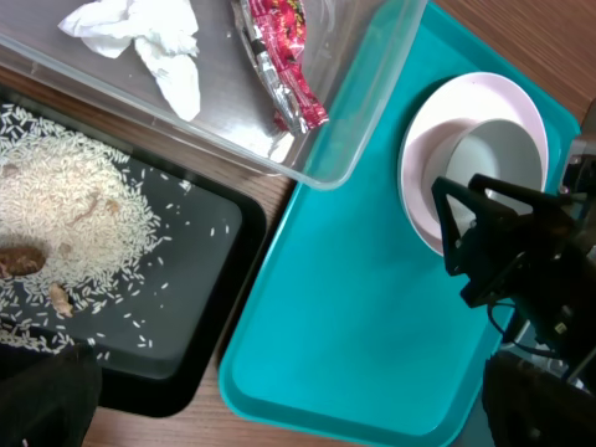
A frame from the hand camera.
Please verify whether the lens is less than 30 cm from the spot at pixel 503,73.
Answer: No.
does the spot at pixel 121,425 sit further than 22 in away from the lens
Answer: No.
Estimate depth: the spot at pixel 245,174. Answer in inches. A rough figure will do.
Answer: 13 in.
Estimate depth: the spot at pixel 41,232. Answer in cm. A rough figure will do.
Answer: 29 cm.
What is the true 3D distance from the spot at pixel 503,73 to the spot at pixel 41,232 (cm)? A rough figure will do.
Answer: 44 cm.
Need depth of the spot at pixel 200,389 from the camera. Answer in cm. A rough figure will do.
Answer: 35 cm.
